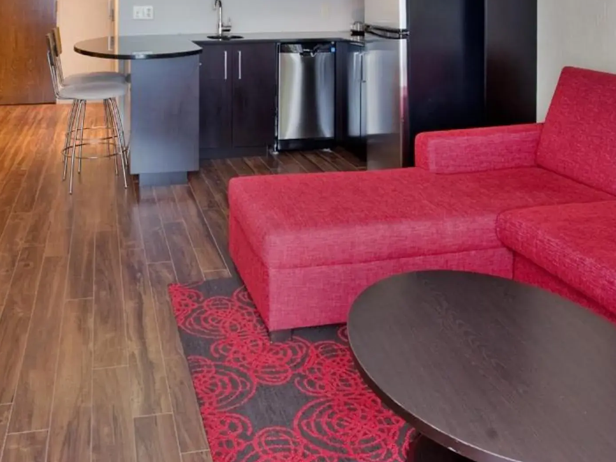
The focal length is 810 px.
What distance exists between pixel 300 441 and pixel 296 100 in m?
4.24

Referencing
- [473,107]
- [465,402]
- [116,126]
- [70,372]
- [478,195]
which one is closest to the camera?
[465,402]

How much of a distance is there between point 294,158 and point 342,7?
1.55 metres

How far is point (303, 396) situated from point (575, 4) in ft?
8.91

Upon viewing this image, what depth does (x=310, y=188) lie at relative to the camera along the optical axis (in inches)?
136

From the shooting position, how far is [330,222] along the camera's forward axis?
3.04 metres

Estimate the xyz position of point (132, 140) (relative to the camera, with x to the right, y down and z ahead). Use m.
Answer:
(-1.16, -0.60, 5.33)

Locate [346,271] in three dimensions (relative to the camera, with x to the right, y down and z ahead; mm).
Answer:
(143, 148, 3067)

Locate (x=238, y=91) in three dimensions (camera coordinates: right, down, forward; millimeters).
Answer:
(-533, -1078, 6207)

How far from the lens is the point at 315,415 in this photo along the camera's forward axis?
2540 mm

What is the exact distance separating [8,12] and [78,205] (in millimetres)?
4834

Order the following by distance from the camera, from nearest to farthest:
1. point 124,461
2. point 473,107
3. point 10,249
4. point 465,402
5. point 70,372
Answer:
point 465,402 → point 124,461 → point 70,372 → point 10,249 → point 473,107

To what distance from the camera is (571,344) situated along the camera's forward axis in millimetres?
2072

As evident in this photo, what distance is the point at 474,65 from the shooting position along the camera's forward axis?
4933 millimetres

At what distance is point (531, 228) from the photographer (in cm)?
297

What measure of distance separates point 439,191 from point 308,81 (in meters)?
3.08

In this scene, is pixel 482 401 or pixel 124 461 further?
pixel 124 461

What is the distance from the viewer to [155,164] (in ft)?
17.8

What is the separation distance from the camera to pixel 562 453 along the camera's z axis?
1.61 meters

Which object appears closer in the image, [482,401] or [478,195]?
[482,401]

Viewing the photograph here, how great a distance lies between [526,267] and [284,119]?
3495mm

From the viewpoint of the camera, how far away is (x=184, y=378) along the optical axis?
2.79 meters

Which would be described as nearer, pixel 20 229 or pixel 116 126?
pixel 20 229
